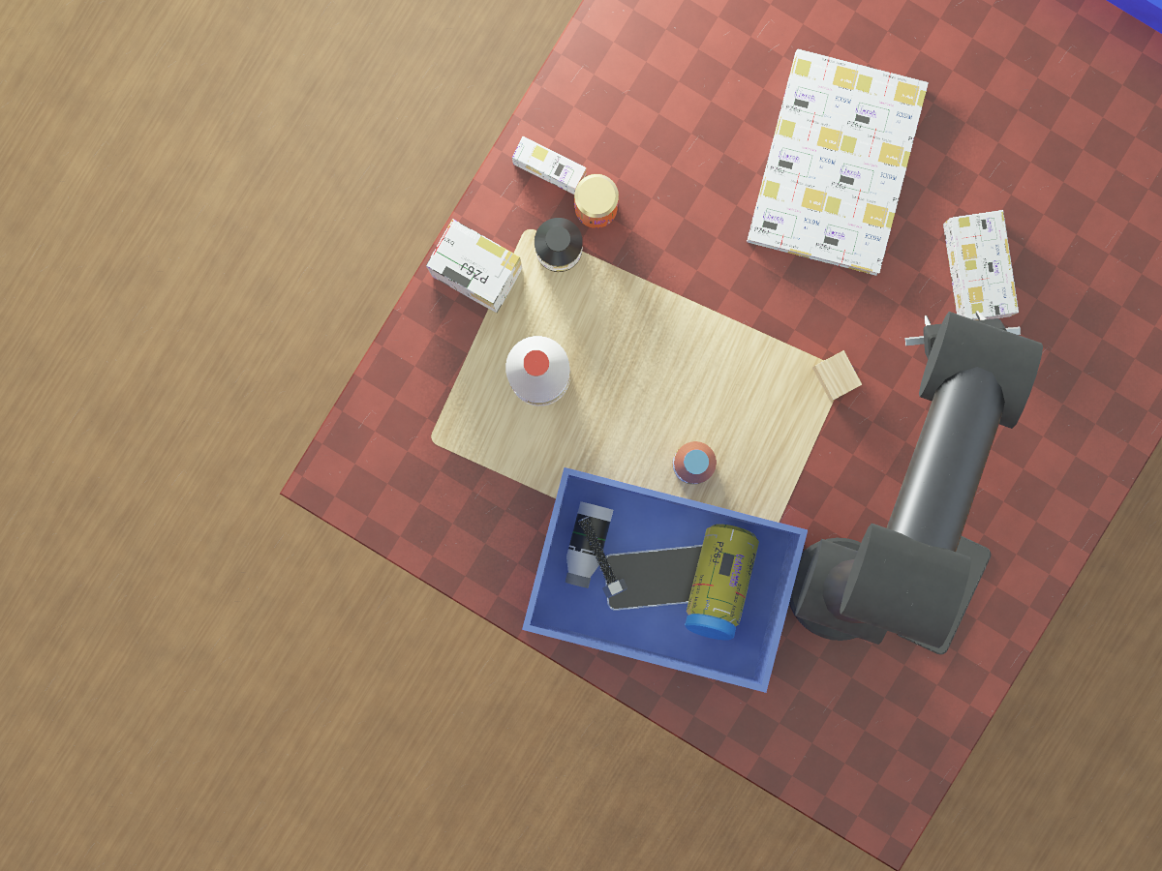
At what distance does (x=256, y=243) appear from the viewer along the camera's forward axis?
457.5 centimetres

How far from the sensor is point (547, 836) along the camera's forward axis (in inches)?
179.01

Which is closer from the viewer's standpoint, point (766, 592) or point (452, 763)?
point (766, 592)

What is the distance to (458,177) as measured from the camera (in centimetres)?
457.8

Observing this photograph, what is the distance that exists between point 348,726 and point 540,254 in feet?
3.82

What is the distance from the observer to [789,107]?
3713 millimetres

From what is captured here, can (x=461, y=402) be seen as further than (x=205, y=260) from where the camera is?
No

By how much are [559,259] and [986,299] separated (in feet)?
1.73

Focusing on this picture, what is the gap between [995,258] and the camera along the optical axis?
366.7 centimetres

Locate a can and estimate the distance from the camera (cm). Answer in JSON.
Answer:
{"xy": [596, 200], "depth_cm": 361.0}

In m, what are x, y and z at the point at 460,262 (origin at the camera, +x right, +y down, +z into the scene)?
(-0.145, -0.207, 3.583)

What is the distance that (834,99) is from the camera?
3713 mm

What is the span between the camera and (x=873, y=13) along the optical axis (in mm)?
3752

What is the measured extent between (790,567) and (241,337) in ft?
4.24

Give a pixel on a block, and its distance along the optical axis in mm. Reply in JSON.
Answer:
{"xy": [837, 375], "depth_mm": 3690}

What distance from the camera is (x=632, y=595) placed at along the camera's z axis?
146.35 inches

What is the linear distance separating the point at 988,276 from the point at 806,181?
0.26m

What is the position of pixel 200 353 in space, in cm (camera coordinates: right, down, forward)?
(-58.1, -12.5, 457.0)
